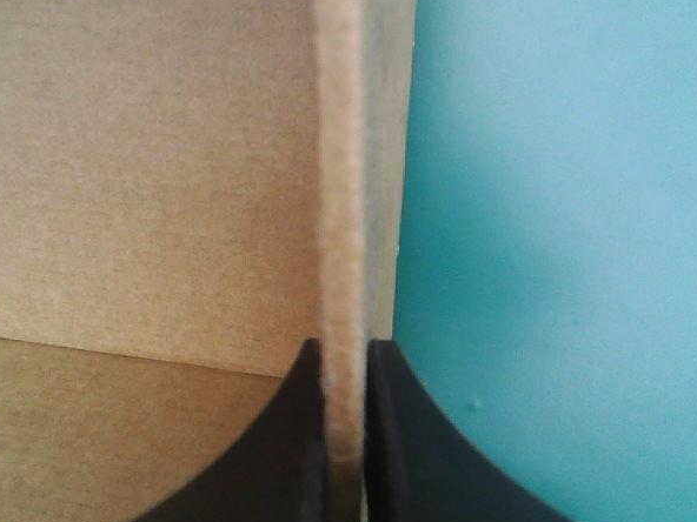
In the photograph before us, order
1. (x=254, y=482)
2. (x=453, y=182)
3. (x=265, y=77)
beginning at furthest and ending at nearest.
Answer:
(x=453, y=182)
(x=265, y=77)
(x=254, y=482)

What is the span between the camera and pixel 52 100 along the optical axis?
188 mm

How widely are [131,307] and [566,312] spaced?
0.502 feet

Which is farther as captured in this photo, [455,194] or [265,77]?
[455,194]

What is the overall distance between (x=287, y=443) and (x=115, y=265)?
14.2 cm

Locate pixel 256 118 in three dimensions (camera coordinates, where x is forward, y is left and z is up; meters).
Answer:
(0.179, 0.029, 0.045)

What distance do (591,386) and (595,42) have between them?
11.8 centimetres

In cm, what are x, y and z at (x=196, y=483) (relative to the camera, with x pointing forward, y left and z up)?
(7.1, 1.8, -2.7)

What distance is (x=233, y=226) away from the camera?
0.629 ft

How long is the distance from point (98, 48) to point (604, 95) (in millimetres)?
165

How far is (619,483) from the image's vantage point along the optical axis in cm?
21.2

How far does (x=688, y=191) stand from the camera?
0.637 ft

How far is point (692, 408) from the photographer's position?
0.669ft

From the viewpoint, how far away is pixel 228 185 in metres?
0.19

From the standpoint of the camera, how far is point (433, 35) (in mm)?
201

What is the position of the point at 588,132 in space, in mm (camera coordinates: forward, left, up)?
(197, -81, 44)

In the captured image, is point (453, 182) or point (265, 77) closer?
point (265, 77)

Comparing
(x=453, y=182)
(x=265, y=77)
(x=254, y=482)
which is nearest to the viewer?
(x=254, y=482)

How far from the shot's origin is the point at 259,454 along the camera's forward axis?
7.8 centimetres

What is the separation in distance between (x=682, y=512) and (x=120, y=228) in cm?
21.7

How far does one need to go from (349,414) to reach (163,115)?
0.427 feet

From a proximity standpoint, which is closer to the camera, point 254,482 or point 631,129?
point 254,482

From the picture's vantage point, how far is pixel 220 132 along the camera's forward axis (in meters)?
0.18
